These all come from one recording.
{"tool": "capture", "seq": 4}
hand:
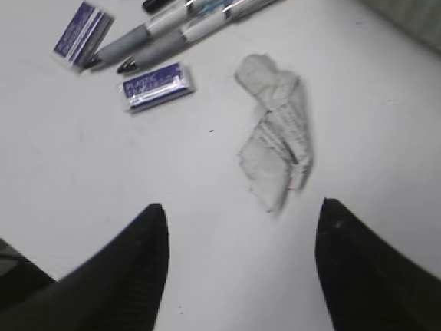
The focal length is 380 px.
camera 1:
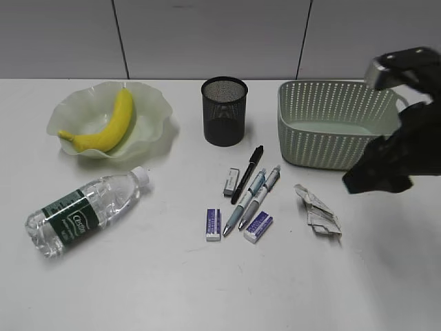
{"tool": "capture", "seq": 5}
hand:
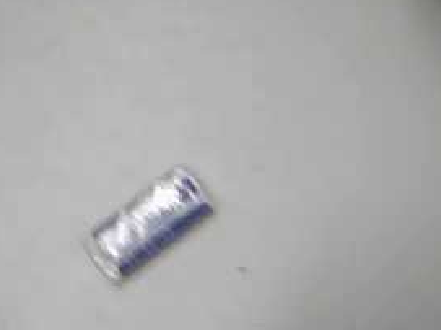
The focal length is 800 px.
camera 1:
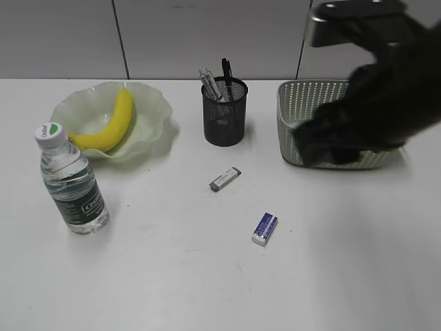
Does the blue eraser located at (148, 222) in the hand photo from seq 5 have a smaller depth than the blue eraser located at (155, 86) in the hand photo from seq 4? No
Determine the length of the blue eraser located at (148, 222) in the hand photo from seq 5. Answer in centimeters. ~5.1 centimetres
